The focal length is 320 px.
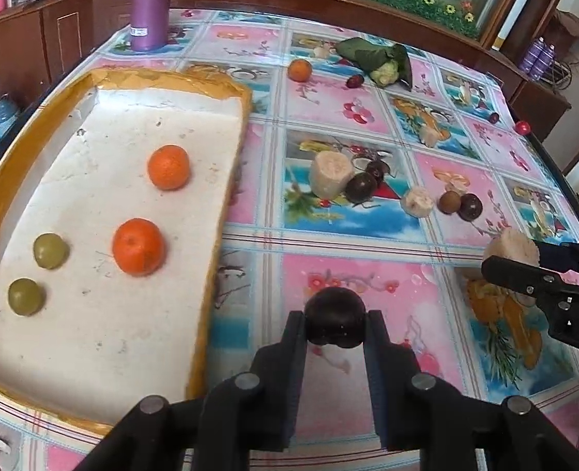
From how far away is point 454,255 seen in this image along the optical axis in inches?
9.88

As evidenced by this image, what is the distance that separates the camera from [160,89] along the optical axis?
0.914ft

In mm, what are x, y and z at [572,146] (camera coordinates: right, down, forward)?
(1439, -480, 1108)

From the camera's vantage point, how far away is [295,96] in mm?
356

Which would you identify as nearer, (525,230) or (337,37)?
(525,230)

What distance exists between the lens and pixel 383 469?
13.9 centimetres

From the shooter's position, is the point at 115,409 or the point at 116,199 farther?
the point at 116,199

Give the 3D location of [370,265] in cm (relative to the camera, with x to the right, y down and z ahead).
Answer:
(6.0, 2.3, 23.0)

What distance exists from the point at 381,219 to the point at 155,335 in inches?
7.68

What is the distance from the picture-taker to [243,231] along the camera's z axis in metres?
0.23

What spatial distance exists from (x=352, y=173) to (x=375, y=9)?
3.845 feet

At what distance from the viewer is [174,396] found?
152mm

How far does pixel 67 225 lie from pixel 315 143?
23.7cm

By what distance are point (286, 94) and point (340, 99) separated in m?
0.07

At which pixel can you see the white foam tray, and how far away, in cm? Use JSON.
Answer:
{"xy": [95, 321], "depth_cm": 16.7}

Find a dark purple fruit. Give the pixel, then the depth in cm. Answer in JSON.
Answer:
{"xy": [336, 313], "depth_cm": 11.2}

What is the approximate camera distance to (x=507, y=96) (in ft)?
3.73

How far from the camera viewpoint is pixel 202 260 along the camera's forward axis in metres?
0.21

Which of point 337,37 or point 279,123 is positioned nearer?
point 279,123
